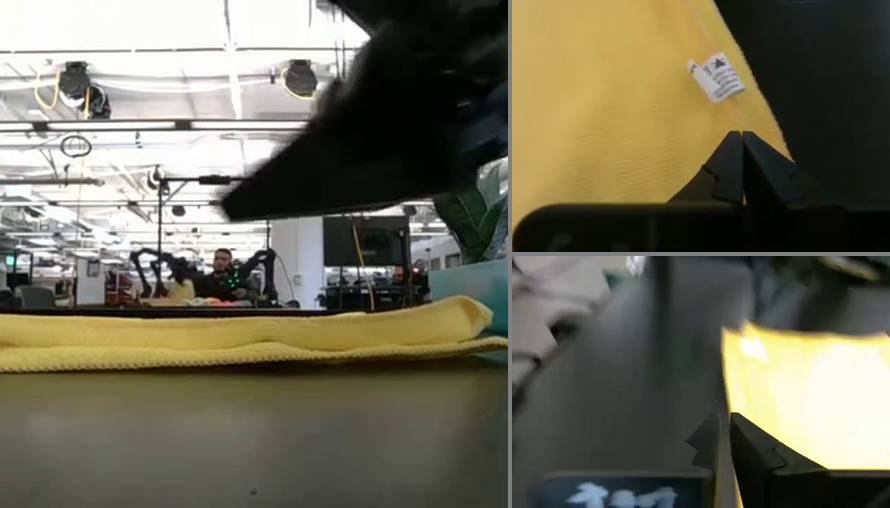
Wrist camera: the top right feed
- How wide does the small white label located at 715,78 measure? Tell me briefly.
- Maybe 1.8 cm.
